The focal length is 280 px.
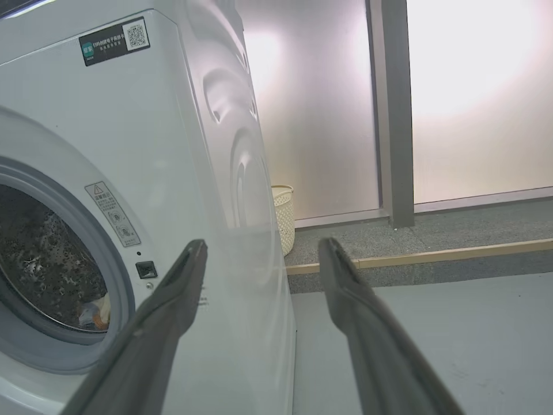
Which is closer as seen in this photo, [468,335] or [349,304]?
[349,304]

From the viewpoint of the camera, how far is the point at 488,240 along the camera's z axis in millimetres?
999

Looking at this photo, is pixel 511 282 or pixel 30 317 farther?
pixel 511 282

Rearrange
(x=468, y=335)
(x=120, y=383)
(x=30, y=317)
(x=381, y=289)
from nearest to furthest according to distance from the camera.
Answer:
(x=120, y=383) → (x=30, y=317) → (x=468, y=335) → (x=381, y=289)

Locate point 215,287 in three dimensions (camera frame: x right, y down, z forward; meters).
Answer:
(-0.070, 0.091, 0.321)

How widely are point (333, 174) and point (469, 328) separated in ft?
2.566

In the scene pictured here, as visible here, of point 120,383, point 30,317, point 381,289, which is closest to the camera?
point 120,383

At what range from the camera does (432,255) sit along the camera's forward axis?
99.2cm

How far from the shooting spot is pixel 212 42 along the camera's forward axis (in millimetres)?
366

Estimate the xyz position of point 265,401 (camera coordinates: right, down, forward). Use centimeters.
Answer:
(-1.6, 29.3, 42.6)

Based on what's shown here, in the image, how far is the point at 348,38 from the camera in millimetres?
1158

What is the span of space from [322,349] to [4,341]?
0.723 m

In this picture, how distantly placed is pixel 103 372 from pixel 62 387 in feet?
1.843

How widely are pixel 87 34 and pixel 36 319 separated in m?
0.518

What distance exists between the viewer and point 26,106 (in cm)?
27.2

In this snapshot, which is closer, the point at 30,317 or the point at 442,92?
the point at 30,317

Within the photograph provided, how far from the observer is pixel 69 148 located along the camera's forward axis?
0.296 meters

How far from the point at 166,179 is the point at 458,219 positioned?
4.100ft

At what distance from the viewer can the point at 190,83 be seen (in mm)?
279

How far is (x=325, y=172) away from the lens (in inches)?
52.92

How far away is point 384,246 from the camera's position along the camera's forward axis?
3.590 feet

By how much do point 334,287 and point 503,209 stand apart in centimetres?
143.9

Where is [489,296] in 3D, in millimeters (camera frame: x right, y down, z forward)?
(666, 279, 905)
